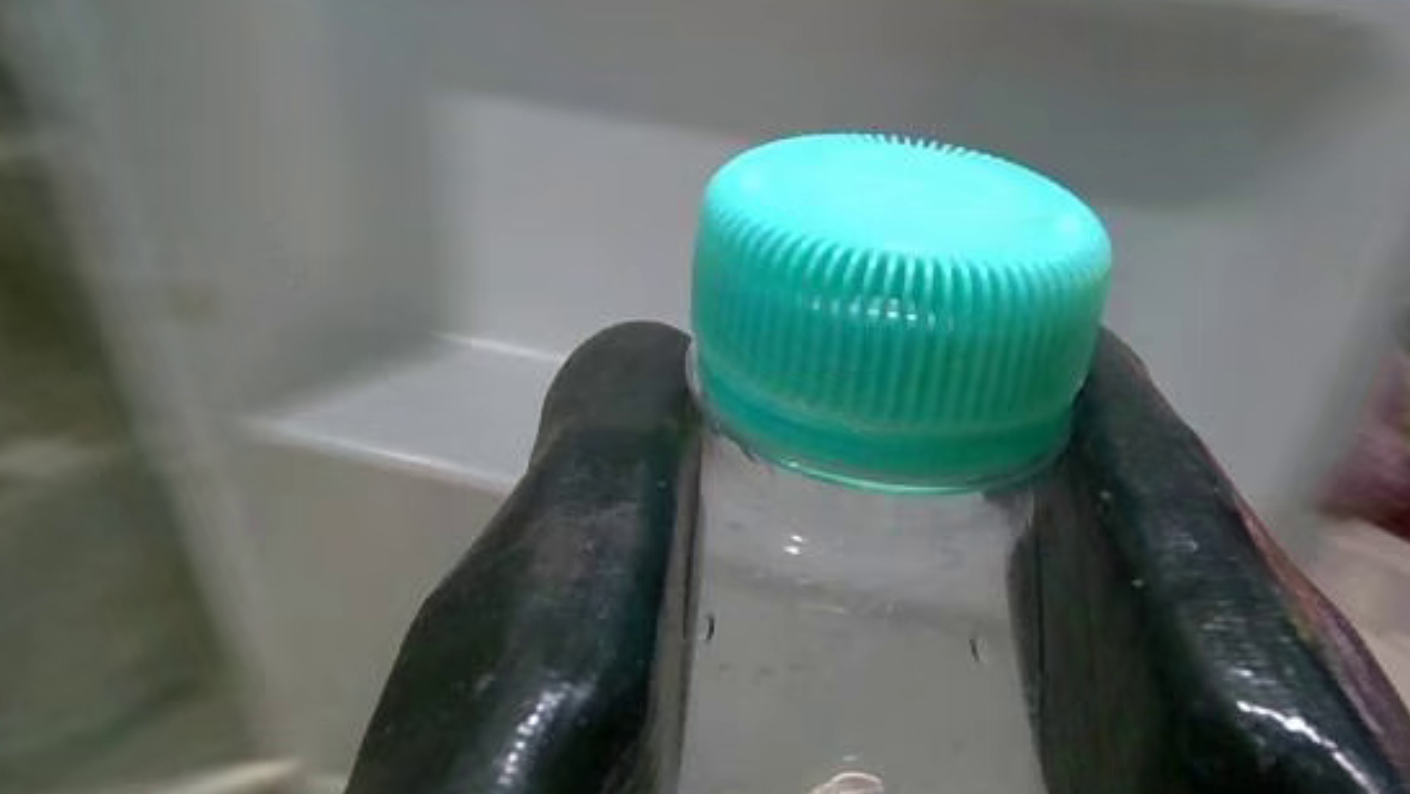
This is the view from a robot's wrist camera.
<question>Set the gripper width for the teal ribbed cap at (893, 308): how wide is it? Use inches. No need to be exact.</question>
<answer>1 in</answer>
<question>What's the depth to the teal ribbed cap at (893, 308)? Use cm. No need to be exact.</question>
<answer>7 cm</answer>
